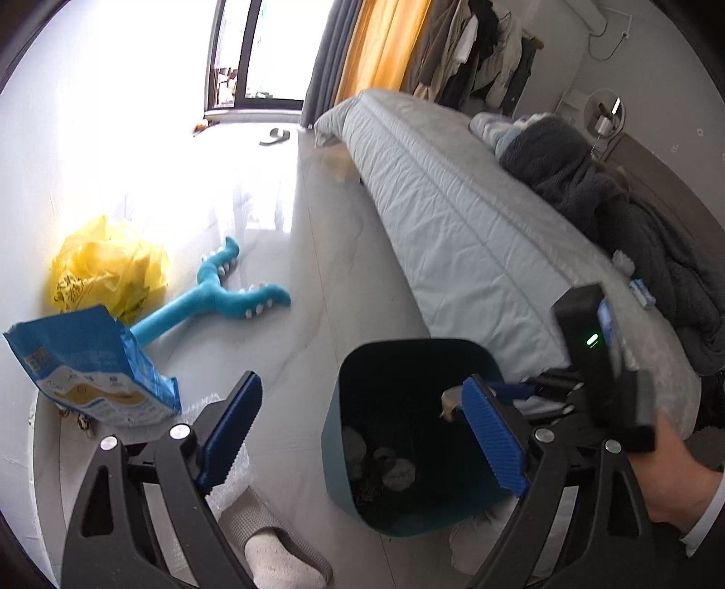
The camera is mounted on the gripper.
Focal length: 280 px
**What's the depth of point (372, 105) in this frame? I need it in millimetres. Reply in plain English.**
In camera coordinates, point (372, 105) has a depth of 787 millimetres.

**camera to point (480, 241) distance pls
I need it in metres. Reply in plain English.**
From where the picture was taken, point (480, 241) is about 0.375 metres away.

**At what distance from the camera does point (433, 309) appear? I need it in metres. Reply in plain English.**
The distance between the lens and point (433, 309) is 0.471 metres.

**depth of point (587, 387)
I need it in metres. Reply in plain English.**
The distance from the camera to point (587, 387) is 0.117 metres.

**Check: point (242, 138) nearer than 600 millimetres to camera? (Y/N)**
N.

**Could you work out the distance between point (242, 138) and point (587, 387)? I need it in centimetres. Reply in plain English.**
From point (242, 138) to point (587, 387) it is 176.5 centimetres.

